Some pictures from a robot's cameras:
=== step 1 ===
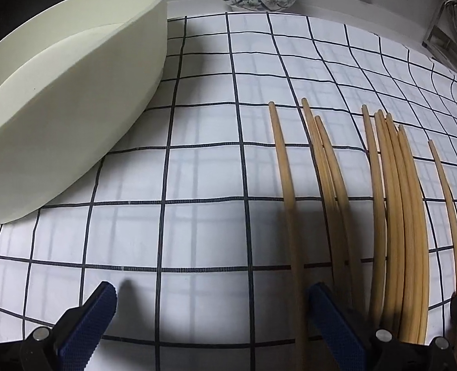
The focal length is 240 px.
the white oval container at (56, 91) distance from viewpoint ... 0.076 m
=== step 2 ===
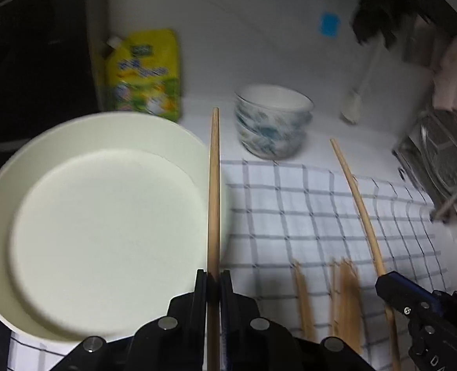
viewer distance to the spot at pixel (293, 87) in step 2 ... 0.429 m
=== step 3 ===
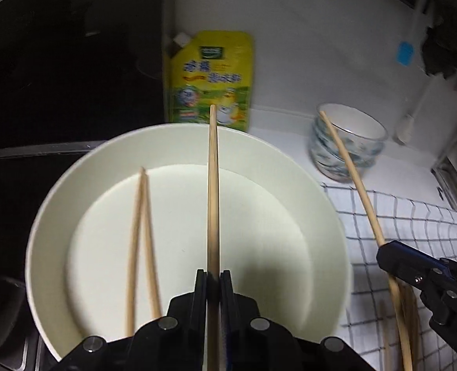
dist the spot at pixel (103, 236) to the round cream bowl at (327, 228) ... 0.235 m
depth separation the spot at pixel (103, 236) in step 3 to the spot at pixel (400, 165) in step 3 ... 0.233 m
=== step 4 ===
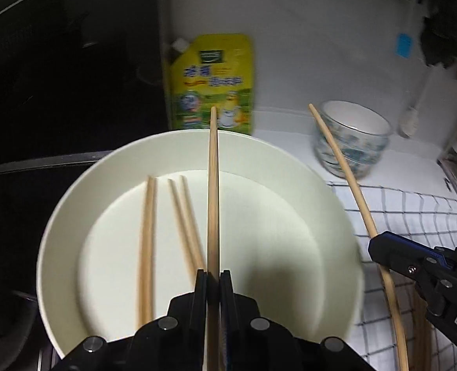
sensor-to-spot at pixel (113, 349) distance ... 0.062 m
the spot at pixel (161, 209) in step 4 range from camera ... 0.267 m
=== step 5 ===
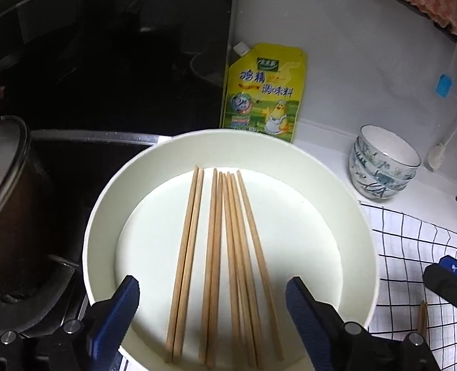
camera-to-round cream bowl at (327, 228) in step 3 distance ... 0.226 m
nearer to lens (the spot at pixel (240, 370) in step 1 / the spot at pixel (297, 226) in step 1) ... the spot at pixel (240, 370) in step 1
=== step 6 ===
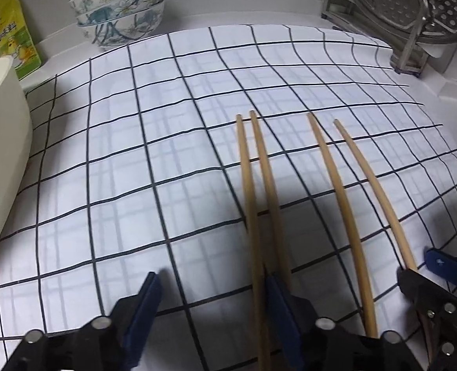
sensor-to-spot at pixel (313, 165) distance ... 0.166 m
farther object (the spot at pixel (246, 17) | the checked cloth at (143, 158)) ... the spot at pixel (246, 17)
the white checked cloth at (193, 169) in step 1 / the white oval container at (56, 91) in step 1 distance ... 0.090 m
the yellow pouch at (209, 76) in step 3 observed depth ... 0.346 m
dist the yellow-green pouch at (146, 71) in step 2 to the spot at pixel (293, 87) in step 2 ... 0.269 m
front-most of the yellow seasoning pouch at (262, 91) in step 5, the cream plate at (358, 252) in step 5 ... the cream plate
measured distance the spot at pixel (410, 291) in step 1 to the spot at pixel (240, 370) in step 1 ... 0.110 m
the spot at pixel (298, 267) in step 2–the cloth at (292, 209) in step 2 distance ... 0.089 m
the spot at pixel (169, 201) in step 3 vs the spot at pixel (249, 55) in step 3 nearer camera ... the spot at pixel (169, 201) in step 3
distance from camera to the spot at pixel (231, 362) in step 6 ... 0.097 m
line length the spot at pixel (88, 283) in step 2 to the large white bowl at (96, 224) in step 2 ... 0.071 m
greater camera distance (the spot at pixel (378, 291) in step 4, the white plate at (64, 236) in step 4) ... the spot at pixel (378, 291) in step 4
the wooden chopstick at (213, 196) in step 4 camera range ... 0.150 m
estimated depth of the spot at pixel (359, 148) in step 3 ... 0.295 m
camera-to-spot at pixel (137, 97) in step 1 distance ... 0.136 m
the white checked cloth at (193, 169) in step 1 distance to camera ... 0.145 m
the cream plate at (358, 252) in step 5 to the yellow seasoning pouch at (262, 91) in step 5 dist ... 0.281 m
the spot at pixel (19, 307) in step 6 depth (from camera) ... 0.098 m
